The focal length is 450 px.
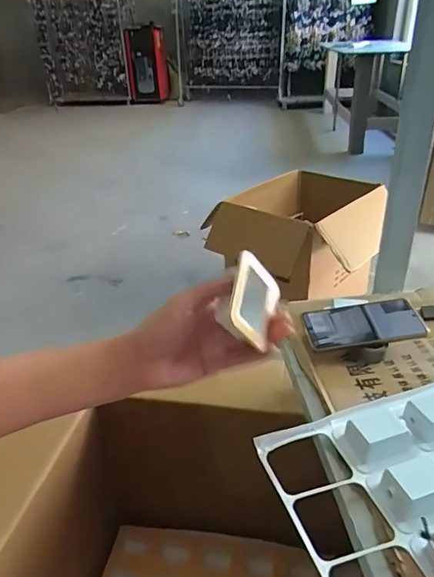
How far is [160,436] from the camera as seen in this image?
2.676 ft

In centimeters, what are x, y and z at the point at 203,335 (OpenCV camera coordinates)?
(-1.2, 4.3, 41.7)

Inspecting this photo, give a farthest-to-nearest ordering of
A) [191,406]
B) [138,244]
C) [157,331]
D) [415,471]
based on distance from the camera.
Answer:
[138,244] > [191,406] > [415,471] > [157,331]

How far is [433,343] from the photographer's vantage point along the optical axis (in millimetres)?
649

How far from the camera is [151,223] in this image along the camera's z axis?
2.585 meters

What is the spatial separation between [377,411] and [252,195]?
139.3cm

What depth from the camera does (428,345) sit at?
0.644 metres

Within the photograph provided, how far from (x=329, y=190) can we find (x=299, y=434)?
61.42 inches

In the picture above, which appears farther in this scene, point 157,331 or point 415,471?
point 415,471

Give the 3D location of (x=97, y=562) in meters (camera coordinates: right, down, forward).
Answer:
(-0.222, 0.511, 0.840)

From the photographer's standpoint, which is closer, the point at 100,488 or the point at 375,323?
the point at 375,323

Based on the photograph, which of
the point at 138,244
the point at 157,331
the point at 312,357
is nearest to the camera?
the point at 157,331

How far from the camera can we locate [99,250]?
2.440m

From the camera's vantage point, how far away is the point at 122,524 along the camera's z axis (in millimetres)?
920

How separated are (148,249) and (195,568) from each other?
5.876 feet

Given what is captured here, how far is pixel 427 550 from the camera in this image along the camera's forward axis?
0.397 metres

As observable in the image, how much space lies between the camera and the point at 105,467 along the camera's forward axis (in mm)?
824

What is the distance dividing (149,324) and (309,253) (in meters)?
1.076

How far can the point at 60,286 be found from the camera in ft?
6.965

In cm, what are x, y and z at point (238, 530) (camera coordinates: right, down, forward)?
(4.4, 50.3, 93.7)

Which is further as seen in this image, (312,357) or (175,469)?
(175,469)

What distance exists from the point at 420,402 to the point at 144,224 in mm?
2185

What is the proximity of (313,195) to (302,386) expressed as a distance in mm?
1464
